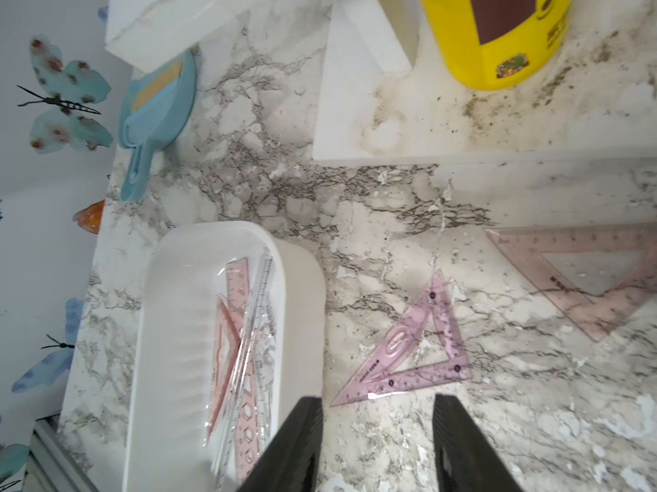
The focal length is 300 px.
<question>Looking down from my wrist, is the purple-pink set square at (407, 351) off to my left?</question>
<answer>nope</answer>
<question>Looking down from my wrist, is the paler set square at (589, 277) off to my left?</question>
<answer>nope</answer>
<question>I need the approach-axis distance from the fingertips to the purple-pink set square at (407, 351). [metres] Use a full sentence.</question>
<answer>Depth-wise, along the approach, the purple-pink set square at (407, 351) lies in front of the fingers by 0.099 m.</answer>
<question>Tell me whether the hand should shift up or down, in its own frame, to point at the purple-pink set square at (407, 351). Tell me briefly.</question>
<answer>The gripper should go down.</answer>
